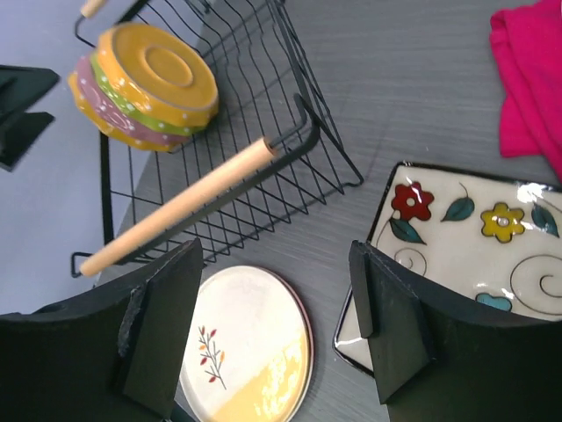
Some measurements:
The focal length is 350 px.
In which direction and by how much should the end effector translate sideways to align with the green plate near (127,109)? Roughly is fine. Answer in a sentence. I'd say 21 centimetres to the left.
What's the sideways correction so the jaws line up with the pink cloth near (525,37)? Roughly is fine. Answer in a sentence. It's 25 centimetres to the right.
